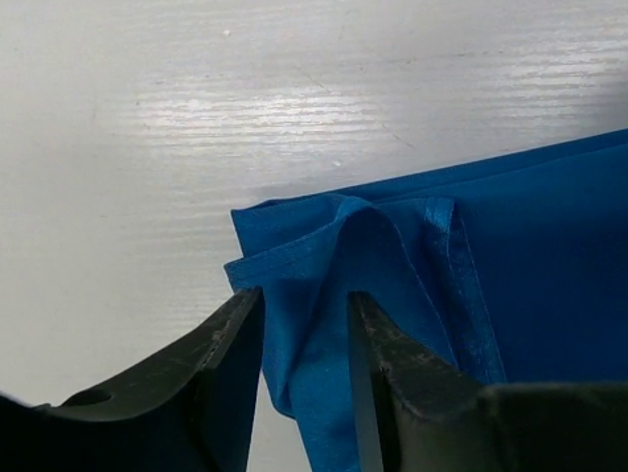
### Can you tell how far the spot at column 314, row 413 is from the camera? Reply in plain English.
The camera sees the spot at column 314, row 413 at a depth of 19.0 cm.

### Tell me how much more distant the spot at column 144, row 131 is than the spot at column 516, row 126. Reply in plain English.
The distance from the camera to the spot at column 144, row 131 minus the distance to the spot at column 516, row 126 comes out to 2.6 cm.

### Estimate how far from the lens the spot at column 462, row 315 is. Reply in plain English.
The picture puts the spot at column 462, row 315 at a depth of 17.7 cm.

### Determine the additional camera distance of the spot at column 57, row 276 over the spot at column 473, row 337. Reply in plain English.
The spot at column 57, row 276 is more remote from the camera than the spot at column 473, row 337 by 3.7 cm.

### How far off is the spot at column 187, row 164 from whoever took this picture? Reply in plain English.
The camera sees the spot at column 187, row 164 at a depth of 19.4 cm.

